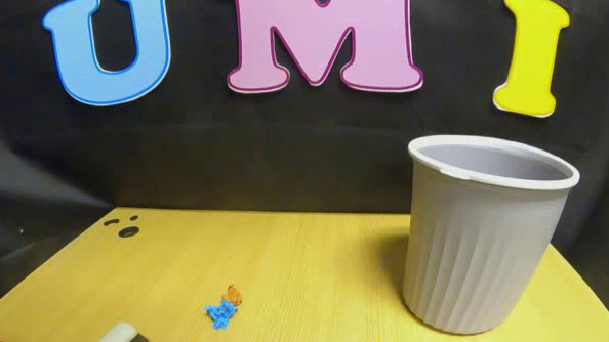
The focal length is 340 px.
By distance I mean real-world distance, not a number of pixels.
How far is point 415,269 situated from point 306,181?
338 millimetres

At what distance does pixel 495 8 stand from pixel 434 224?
0.50 meters

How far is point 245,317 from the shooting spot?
412 mm

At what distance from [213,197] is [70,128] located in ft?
1.30

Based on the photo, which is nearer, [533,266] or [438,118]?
[533,266]

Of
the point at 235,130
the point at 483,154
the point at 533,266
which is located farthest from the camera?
the point at 235,130

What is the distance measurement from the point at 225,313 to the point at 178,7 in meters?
0.59

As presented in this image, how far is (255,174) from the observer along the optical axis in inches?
26.59

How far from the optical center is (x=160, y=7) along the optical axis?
497mm

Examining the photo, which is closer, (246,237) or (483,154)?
(483,154)

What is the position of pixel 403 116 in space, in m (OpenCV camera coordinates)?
(0.187, -0.120, 0.594)

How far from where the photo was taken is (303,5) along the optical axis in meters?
0.50

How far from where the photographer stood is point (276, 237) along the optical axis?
2.078ft

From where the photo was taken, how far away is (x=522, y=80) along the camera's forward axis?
532 mm

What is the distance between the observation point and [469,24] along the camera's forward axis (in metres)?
0.49

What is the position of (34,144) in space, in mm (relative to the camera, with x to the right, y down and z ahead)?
(-680, -104, 625)

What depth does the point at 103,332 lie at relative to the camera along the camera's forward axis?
0.36m

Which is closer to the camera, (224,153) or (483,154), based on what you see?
(483,154)

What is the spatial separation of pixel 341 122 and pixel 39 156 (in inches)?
29.28

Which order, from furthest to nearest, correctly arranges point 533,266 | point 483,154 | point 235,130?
point 235,130
point 483,154
point 533,266

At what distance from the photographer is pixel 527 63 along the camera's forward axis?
0.51m

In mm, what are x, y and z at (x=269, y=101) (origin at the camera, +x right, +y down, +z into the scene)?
(-63, -147, 595)

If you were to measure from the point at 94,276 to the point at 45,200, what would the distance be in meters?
0.34
